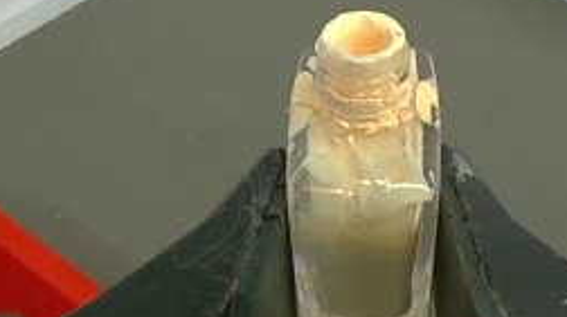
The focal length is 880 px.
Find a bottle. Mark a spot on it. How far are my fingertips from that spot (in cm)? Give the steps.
Where the fingertips would meet: at (365, 171), depth ≈ 14.9 cm
Bottle: at (365, 91), depth ≈ 11.3 cm
Ahead = object depth - fingertip depth = 11.3 - 14.9 = -3.6 cm
Right of the fingertips ≈ 0.0 cm
Down from the fingertips ≈ -1.5 cm
Total distance = sqrt(ahead^2 + right^2 + down^2) = sqrt((-3.6)^2 + 0.0^2 + (-1.5)^2) = 3.9 cm
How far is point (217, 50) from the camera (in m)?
0.635
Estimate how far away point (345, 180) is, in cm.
11.2
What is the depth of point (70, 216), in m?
0.521
